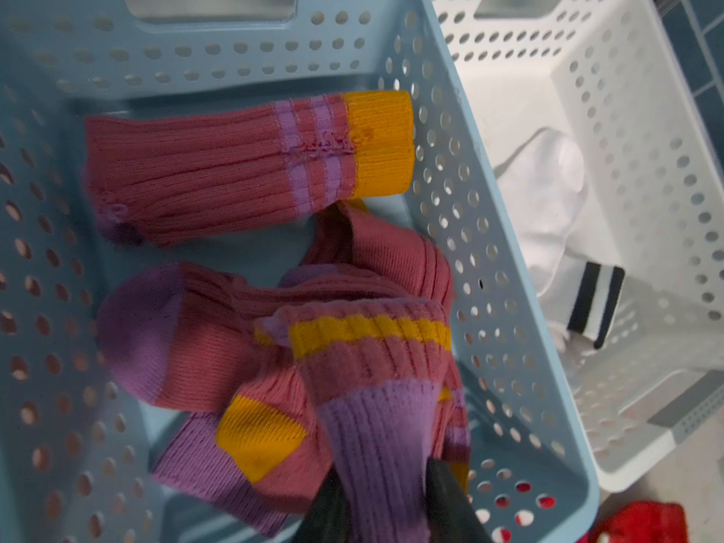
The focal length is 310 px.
Aim at the blue basket at <222, 58> image vertical direction:
up
the purple sock at <378, 418> left-right offset:
left 0.3 cm
hand lateral shift for the blue basket at <222, 58>:
left 9.1 cm
the purple sock at <378, 418> depth:
8.6 cm
the purple sock at <378, 418> up/down from approach axis (gripper frame):
up 1.8 cm
the blue basket at <222, 58> distance along gripper axis:
14.3 cm
